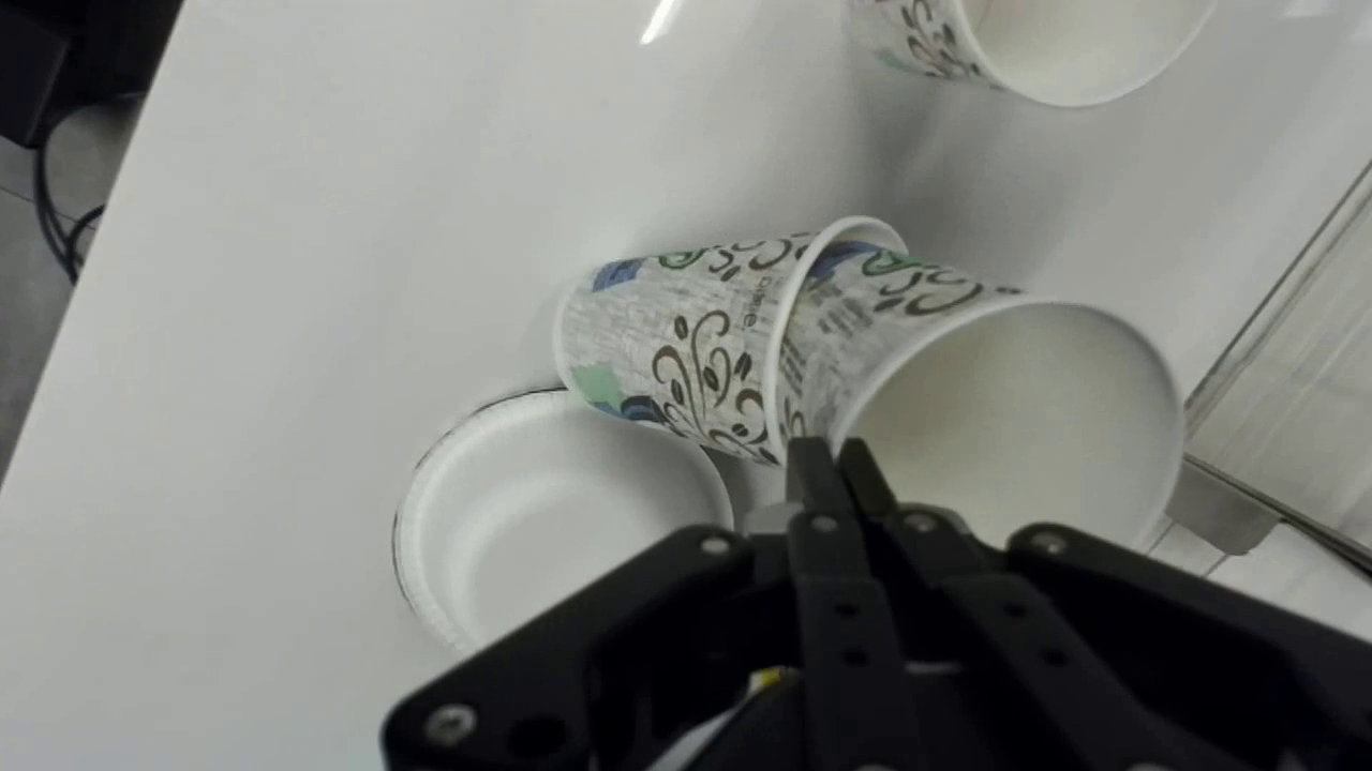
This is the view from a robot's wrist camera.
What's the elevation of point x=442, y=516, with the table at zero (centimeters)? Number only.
2.5
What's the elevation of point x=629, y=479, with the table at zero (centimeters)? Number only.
3.9
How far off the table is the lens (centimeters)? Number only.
32.7
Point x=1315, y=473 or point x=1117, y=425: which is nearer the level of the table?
point x=1315, y=473
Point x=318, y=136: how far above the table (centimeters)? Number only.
0.0
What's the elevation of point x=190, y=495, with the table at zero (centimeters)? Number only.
0.0
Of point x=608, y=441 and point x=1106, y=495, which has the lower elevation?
point x=608, y=441
